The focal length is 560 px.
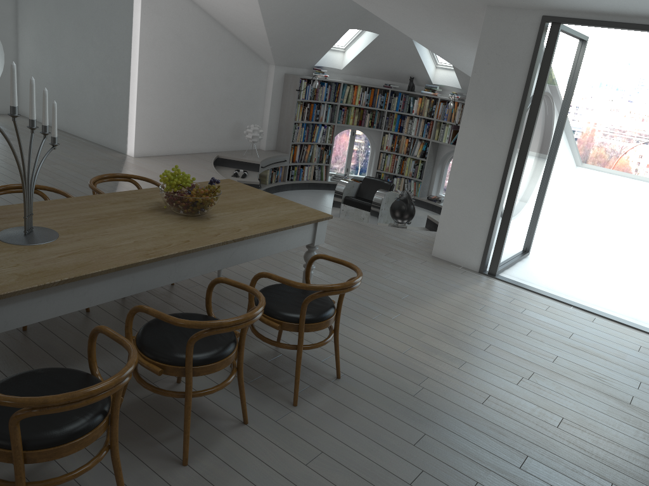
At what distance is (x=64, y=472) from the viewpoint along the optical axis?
238 centimetres

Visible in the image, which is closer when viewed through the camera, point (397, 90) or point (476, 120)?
point (476, 120)

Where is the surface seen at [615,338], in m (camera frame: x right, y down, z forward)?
(2.34, 0.90, 4.52)

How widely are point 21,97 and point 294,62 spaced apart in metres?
4.74

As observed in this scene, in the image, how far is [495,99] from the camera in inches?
204

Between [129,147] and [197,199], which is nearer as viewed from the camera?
[197,199]

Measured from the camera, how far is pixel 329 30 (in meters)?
8.82

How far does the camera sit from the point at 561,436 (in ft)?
10.3

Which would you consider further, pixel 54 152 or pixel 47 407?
pixel 54 152

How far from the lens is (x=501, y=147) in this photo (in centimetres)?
522

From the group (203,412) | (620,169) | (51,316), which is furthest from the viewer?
(620,169)

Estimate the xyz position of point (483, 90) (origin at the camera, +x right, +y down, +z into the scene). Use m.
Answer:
(1.48, -1.27, 5.23)

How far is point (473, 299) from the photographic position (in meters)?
4.85

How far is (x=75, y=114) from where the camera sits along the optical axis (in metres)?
8.77

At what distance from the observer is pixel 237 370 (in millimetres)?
2746

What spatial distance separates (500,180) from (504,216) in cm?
35

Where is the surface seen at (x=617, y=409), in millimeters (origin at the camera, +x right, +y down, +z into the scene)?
(1831, 1145, 3510)

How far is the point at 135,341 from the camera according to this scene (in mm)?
2596

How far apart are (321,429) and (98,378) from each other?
118 cm

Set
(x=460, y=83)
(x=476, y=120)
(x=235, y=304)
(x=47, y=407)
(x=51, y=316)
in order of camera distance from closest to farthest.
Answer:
1. (x=47, y=407)
2. (x=51, y=316)
3. (x=235, y=304)
4. (x=476, y=120)
5. (x=460, y=83)

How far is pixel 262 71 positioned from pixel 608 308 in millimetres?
6668

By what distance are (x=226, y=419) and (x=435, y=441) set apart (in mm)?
1088

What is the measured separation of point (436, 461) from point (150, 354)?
1486 mm
